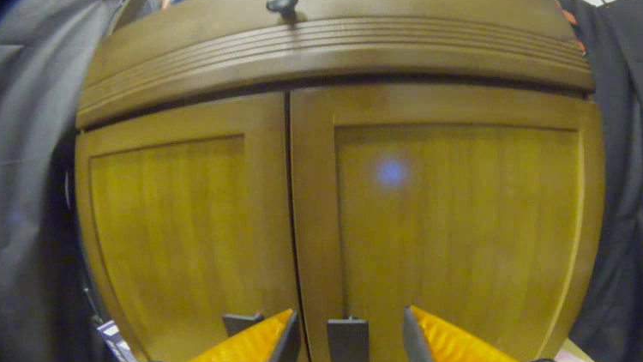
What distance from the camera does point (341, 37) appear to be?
163mm

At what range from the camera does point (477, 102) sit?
0.16m

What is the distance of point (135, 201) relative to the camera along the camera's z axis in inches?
8.73

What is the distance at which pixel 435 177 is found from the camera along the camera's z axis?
0.17m

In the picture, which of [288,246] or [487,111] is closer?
[487,111]

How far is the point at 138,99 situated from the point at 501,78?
29.1 centimetres

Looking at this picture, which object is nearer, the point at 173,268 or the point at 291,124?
the point at 291,124

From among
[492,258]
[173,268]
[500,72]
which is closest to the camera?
[500,72]

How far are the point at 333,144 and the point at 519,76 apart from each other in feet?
0.49

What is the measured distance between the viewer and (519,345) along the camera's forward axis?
17.7 centimetres

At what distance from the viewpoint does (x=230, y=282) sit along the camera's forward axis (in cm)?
21.1

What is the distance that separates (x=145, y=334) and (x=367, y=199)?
0.34 m

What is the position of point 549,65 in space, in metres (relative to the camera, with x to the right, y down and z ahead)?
(0.169, -0.106, 0.136)

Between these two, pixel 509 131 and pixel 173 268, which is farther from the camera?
pixel 173 268

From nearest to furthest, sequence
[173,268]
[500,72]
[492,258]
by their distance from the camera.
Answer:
[500,72] → [492,258] → [173,268]

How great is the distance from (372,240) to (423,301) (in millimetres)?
74

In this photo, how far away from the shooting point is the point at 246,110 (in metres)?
0.19

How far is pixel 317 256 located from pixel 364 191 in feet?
0.21

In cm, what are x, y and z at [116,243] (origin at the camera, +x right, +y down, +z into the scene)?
(-23.1, 7.1, 23.5)

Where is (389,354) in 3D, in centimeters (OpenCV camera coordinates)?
(5.8, 17.8, 19.6)

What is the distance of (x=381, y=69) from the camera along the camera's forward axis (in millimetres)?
164

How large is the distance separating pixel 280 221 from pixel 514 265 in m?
0.19

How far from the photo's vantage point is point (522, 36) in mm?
141
